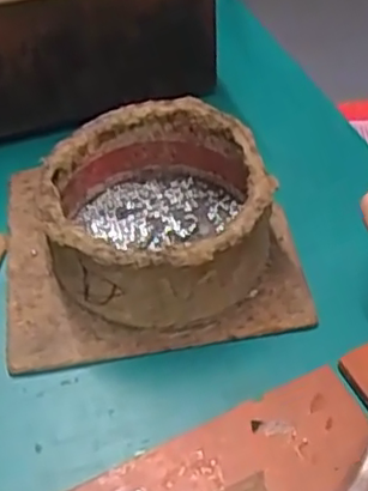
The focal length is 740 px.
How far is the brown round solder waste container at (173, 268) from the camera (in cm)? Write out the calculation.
Edge pixels: (37, 213), (272, 213)
Actual size ≈ 8.8 cm
Size in pixels = 272 - 37 = 235 px
Depth = focal length * actual size / size in pixels = 740 * 8.8 / 235 = 27.7 cm
